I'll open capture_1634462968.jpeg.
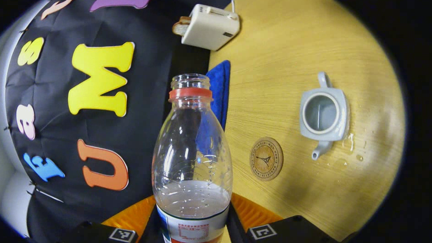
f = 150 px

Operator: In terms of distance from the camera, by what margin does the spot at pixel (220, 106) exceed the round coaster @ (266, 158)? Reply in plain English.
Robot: 176 mm, approximately.
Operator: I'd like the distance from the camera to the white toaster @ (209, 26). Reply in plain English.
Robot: Depth: 353 mm.
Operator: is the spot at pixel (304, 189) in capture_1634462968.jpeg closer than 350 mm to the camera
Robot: Yes.
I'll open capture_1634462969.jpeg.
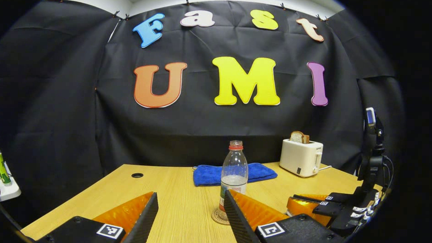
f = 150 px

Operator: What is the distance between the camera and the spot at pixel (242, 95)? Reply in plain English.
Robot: Looks like 690 mm.
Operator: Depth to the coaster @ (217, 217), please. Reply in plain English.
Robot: It's roughly 275 mm from the lens.
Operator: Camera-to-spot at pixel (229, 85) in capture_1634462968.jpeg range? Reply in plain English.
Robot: Approximately 437 mm.
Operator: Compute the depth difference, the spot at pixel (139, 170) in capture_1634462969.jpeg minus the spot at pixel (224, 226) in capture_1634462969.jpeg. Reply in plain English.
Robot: The spot at pixel (139, 170) in capture_1634462969.jpeg is 318 mm farther back.
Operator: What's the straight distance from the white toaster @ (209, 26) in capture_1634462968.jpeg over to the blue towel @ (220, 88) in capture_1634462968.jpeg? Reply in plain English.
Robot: I'd say 231 mm.
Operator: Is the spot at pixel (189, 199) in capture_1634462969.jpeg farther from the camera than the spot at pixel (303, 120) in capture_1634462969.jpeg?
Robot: No.
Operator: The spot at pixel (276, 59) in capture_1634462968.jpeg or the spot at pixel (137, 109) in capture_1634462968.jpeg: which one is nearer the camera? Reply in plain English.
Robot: The spot at pixel (276, 59) in capture_1634462968.jpeg is closest.
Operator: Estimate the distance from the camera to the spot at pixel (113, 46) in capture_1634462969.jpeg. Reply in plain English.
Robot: That's 648 mm.
